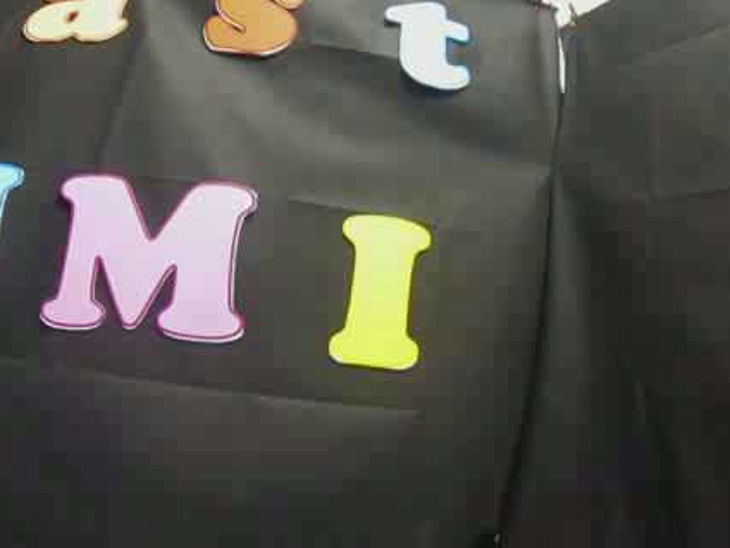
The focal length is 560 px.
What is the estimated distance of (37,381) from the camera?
32.21 inches

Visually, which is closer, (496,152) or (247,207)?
(247,207)

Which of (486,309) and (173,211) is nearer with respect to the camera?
(173,211)

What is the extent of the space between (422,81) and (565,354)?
0.697m

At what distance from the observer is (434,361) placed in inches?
39.81

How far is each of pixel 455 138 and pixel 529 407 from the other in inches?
25.11

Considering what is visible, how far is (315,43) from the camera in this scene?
3.610ft

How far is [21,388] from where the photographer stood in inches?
31.79

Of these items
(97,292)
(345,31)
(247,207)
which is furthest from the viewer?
(345,31)

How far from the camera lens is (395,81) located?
1117mm

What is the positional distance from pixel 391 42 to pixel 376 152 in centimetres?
31.9

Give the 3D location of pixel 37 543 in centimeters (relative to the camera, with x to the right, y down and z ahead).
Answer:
(-57.5, 51.7, 75.0)

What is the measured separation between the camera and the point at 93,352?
33.75 inches

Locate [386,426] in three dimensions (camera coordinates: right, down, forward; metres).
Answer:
(0.039, 0.307, 0.961)

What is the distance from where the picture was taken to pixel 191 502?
838mm

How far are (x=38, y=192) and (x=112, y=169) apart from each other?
0.475ft

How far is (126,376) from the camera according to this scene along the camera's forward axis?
2.829ft

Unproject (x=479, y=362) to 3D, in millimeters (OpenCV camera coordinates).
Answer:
(216, 188, 1033)

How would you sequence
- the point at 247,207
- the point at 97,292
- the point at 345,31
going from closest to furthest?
the point at 97,292 → the point at 247,207 → the point at 345,31

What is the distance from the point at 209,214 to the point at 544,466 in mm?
809

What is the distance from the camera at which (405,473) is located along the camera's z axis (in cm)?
95.4

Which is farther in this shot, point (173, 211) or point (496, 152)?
point (496, 152)

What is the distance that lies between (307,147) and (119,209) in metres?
0.369
